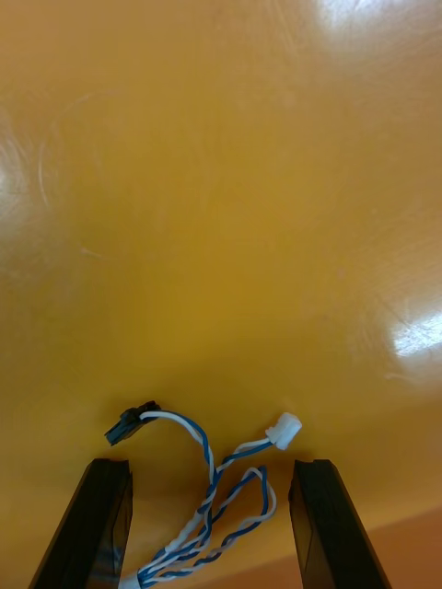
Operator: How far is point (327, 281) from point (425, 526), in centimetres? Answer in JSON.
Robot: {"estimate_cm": 9.6}
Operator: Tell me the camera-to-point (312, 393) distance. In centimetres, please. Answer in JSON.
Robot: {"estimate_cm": 9.7}
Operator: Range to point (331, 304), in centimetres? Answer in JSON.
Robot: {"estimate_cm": 8.7}
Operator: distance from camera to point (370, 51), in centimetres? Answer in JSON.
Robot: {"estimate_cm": 6.7}
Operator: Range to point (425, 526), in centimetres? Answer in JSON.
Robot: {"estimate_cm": 11.8}
